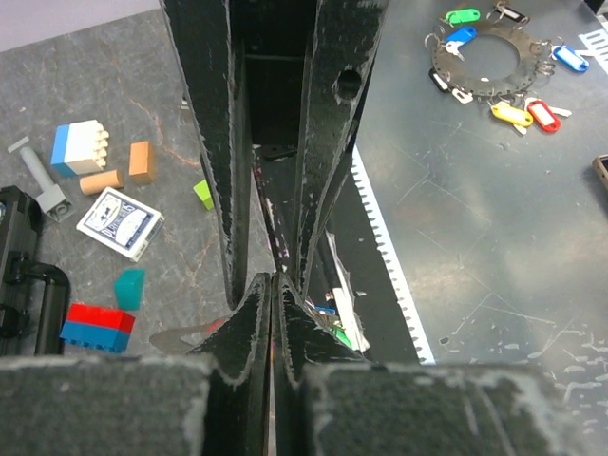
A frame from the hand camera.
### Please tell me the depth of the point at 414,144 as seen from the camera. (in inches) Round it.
21 inches

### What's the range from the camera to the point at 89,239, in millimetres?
498 millimetres

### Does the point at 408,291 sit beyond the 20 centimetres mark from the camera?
Yes

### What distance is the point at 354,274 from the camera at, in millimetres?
460 millimetres

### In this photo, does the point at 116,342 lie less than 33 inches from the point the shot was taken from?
Yes

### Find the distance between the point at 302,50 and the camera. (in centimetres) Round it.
14 centimetres

